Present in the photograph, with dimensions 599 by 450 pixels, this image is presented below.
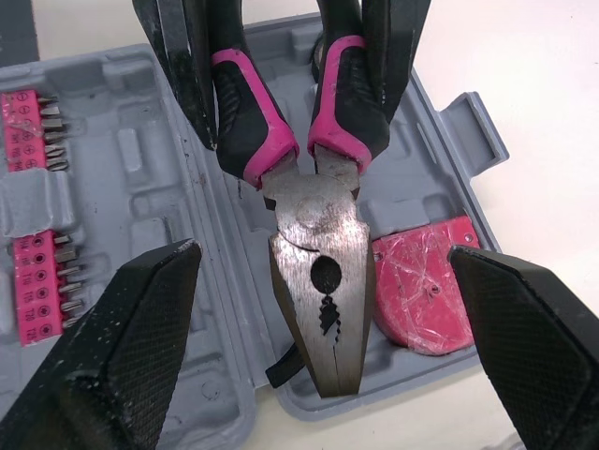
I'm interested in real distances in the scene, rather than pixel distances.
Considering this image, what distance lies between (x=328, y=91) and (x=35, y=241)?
0.469 ft

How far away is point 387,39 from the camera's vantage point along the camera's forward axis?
0.302 feet

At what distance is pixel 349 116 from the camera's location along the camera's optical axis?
3.90 inches

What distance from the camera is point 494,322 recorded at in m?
0.081

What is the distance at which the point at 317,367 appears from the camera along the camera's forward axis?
8.2 centimetres

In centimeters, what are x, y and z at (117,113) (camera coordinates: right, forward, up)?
(-9.7, 19.3, 6.0)

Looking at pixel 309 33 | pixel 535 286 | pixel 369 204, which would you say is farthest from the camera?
pixel 309 33

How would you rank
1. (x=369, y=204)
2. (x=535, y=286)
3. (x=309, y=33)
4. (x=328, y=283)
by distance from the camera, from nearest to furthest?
(x=535, y=286), (x=328, y=283), (x=369, y=204), (x=309, y=33)

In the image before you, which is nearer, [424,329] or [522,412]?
[522,412]

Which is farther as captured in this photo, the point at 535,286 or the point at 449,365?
the point at 449,365

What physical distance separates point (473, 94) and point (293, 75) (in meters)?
0.096

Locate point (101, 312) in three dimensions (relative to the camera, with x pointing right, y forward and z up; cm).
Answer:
(-3.4, 6.3, -1.5)

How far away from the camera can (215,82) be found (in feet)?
0.345

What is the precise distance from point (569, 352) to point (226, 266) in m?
0.127

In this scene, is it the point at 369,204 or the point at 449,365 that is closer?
the point at 449,365

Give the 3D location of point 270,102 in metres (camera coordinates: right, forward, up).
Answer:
(-0.008, 0.100, 0.034)

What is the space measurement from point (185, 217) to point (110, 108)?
80 millimetres

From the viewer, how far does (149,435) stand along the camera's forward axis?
6.7cm

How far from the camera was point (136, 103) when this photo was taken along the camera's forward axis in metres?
0.193

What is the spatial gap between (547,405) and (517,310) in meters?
0.017

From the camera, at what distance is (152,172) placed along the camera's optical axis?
18.0cm

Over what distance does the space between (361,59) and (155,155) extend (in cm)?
12.1

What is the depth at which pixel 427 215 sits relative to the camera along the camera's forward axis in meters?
0.187
